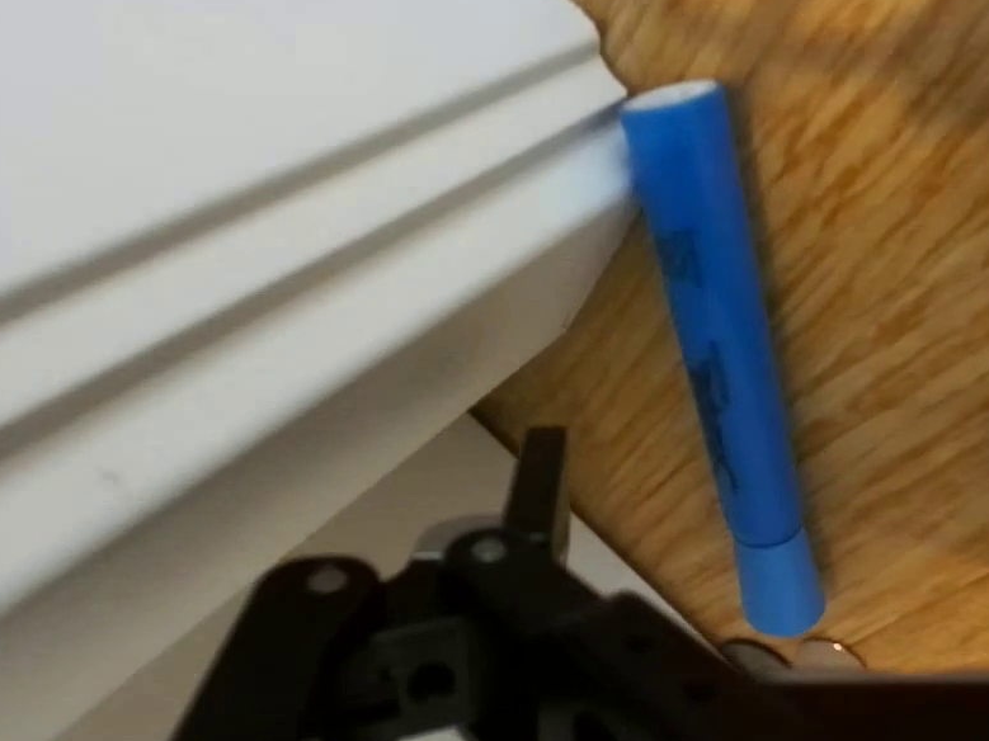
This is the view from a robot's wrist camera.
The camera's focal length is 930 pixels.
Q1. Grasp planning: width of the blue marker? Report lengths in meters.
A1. 0.016

